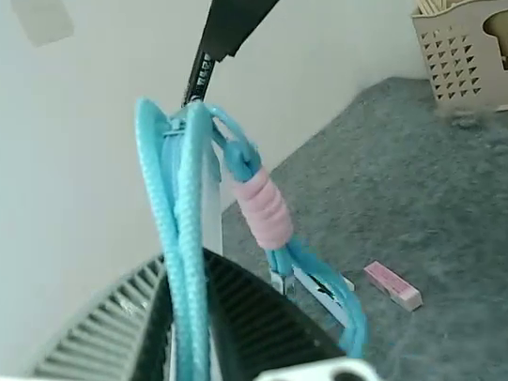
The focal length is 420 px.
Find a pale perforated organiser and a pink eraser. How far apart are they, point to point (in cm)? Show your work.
Pale perforated organiser: at (476, 37), depth: about 52.4 cm
Pink eraser: at (392, 284), depth: about 37.8 cm
Difference in the image plane: about 31.4 cm
Depth difference = 52.4 - 37.8 = 14.6 cm
Straight-line distance = sqrt(difference in the image plane^2 + depth difference^2) = sqrt(31.4^2 + 14.6^2) = 34.6 cm
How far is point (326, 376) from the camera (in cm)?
7.3
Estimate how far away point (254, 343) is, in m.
0.088
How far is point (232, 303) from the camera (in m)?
0.100
